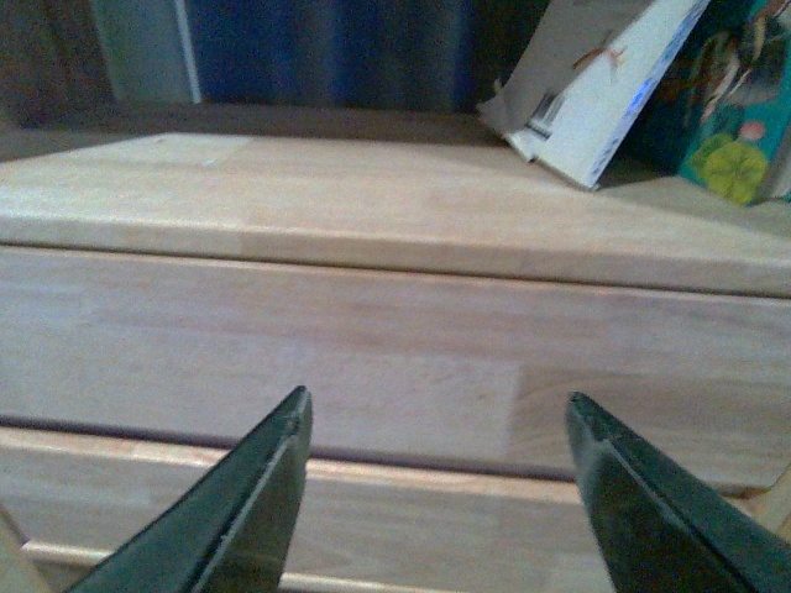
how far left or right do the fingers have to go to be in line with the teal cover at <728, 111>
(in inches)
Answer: Should be 7.2 inches to the right.
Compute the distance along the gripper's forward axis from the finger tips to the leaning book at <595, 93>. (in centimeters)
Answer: 24.6 centimeters from the fingertips.
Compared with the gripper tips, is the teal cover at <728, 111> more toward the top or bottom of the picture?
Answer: The teal cover at <728, 111> is nearer the top of the picture than the gripper tips.
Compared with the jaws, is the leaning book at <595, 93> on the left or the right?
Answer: Right, no doubt.
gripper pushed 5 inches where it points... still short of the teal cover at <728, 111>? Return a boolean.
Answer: True
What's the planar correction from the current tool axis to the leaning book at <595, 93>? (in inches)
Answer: It's 4.5 inches to the right and 1.2 inches up.
